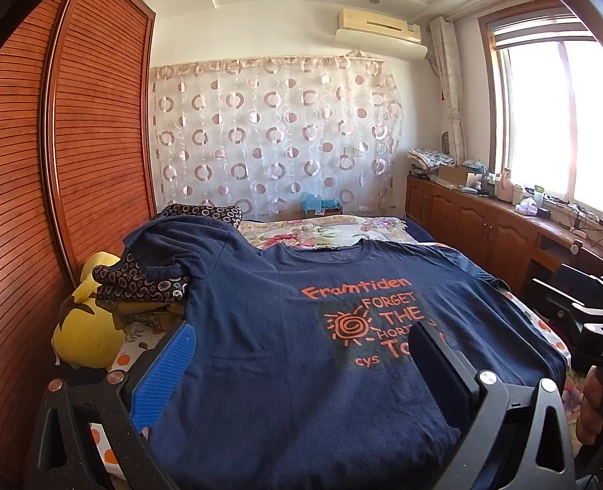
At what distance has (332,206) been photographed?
2226 mm

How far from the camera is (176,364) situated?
8.8 centimetres

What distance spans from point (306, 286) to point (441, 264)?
1.011ft

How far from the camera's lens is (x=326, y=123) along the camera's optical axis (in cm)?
202.8

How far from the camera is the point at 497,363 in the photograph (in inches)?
9.01

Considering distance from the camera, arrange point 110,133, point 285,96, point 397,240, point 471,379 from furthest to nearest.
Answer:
1. point 285,96
2. point 397,240
3. point 110,133
4. point 471,379

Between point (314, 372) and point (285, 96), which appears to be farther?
point (285, 96)

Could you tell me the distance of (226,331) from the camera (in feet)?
0.952

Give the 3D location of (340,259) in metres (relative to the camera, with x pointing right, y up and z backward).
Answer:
(0.081, -0.030, -0.529)

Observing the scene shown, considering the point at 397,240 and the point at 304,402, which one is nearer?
the point at 304,402

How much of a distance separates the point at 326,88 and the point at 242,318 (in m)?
2.161

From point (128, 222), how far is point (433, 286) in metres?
1.174

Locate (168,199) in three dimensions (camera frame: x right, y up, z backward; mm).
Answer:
(-1207, 427, -2087)

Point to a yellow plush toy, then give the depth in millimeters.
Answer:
[87,335], 422 millimeters

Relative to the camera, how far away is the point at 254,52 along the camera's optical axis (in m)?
1.700

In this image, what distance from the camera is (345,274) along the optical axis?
467mm

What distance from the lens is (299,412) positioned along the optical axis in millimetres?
213

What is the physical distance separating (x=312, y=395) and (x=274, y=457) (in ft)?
0.268

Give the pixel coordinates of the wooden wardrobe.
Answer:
(40, 183)

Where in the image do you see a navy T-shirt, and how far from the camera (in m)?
[274,347], 0.294 m
